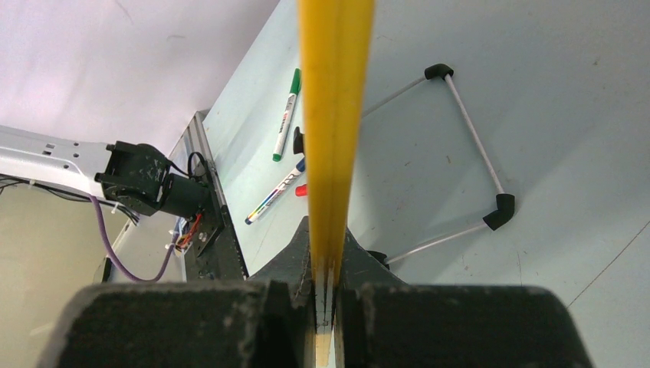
- How far is the spot at 257,66 from me, looking through this camera?
(A) 61 cm
(B) 111 cm
- A
- The spot at 238,244 closer than 20 cm to the lens?
(A) Yes
(B) No
- B
- Distance of the spot at 616,133 from the lens?
(A) 18 cm
(B) 39 cm
(C) 83 cm
- A
- At what distance from the camera does the spot at 27,289 appear?
(A) 184 cm
(B) 85 cm
- B
- Work out whether the spot at 520,101 or the spot at 546,277 is the more distant one.
(A) the spot at 520,101
(B) the spot at 546,277
- A
- Find the real distance, not the image one, between the spot at 27,289 and the spot at 566,285.
(A) 115 cm
(B) 190 cm
- A
- Find the depth of the spot at 566,285.
(A) 44 cm
(B) 28 cm
(C) 18 cm
- C
